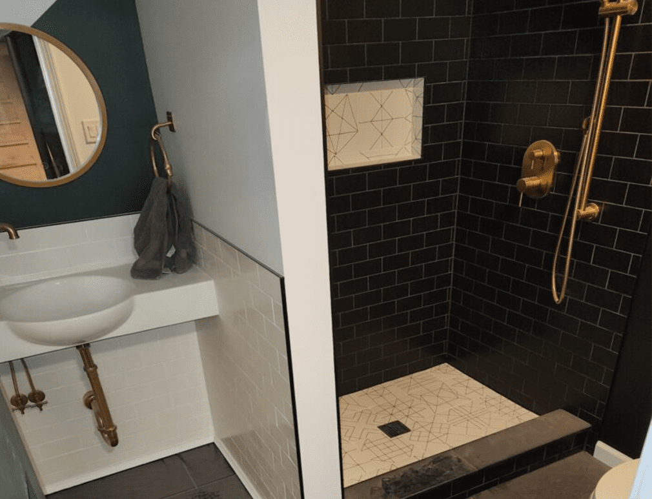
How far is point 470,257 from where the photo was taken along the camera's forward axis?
2920mm

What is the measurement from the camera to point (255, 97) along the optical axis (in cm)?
136

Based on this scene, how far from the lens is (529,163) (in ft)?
7.95

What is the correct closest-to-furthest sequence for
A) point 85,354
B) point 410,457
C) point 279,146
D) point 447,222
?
1. point 279,146
2. point 85,354
3. point 410,457
4. point 447,222

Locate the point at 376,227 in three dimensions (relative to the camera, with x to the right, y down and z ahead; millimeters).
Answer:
(267, -116, 2740)

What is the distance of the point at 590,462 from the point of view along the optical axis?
2.37 m

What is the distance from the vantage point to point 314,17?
1.28 metres

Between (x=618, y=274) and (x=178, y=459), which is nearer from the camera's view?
(x=618, y=274)

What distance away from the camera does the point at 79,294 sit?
2.16 metres

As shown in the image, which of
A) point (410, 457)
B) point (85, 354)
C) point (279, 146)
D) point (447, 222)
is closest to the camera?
point (279, 146)

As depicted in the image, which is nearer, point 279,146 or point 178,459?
point 279,146

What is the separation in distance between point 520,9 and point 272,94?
1.64 meters

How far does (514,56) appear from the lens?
8.01 feet

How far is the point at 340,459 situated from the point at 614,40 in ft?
6.02

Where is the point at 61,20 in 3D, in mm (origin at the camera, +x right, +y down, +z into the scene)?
(-1022, -884, 2010)

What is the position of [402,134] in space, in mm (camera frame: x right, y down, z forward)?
(403, -605, 2734)

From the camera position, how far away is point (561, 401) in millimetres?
2537

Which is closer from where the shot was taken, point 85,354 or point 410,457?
point 85,354

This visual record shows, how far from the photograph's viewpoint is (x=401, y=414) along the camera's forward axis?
9.07 ft

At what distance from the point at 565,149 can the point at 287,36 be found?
60.6 inches

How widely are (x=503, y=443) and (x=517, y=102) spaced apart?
1.58 m

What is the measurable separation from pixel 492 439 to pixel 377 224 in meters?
1.16

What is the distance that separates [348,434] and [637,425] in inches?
51.0
